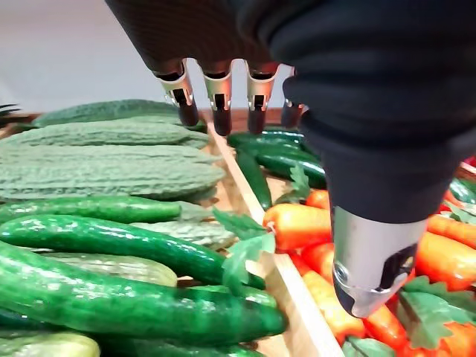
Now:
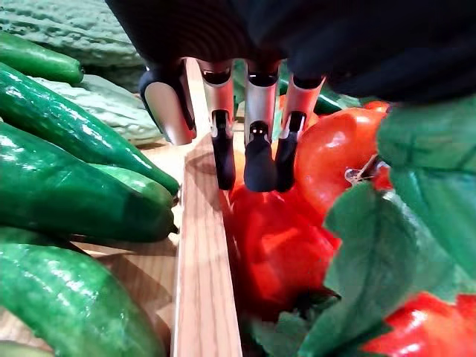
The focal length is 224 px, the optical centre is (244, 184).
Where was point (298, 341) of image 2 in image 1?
out of view
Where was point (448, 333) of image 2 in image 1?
out of view
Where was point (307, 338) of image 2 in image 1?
out of view
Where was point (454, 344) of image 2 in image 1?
out of view
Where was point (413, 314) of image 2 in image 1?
out of view
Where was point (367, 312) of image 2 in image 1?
out of view
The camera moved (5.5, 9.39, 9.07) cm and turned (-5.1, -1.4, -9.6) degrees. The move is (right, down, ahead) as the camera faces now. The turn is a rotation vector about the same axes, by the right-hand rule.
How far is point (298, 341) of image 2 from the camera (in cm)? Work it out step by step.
Same point in image 1: out of view, so can't triangulate
Depth by eye ≈ 7.0 cm
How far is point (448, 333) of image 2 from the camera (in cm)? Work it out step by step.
Same point in image 1: out of view, so can't triangulate
Depth by eye ≈ 5.3 cm
